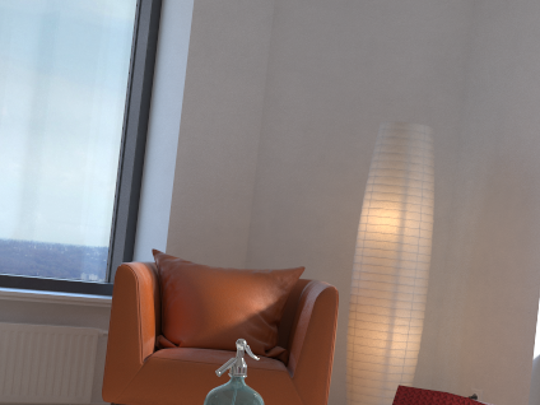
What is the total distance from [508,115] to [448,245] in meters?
0.70

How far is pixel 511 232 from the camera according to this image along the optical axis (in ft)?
16.7

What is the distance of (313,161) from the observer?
5629mm

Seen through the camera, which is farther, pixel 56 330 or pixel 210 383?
pixel 56 330

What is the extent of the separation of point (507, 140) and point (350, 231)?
35.4 inches

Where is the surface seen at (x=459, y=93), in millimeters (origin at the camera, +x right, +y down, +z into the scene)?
(923, -530, 5500)

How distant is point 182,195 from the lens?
5472 millimetres

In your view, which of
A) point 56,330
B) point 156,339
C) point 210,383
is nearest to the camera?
point 210,383

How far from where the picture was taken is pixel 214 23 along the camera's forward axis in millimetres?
5547

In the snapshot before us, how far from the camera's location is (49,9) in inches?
220

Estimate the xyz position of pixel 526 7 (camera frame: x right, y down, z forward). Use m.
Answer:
(1.18, -0.90, 5.20)

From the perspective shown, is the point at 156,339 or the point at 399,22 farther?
the point at 399,22

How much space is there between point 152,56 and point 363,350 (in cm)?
187

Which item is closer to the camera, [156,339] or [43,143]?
[156,339]

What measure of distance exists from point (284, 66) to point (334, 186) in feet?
2.15

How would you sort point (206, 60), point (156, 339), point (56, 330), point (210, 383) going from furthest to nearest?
point (206, 60) > point (56, 330) > point (156, 339) > point (210, 383)

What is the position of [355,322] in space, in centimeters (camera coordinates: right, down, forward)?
(39, 54, 504)

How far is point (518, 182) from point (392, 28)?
1.05 meters

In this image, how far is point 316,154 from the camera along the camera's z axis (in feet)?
18.5

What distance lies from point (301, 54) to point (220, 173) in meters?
0.73

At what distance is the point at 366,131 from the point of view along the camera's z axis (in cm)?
558

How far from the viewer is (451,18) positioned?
553cm

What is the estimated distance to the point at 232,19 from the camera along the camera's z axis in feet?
18.4
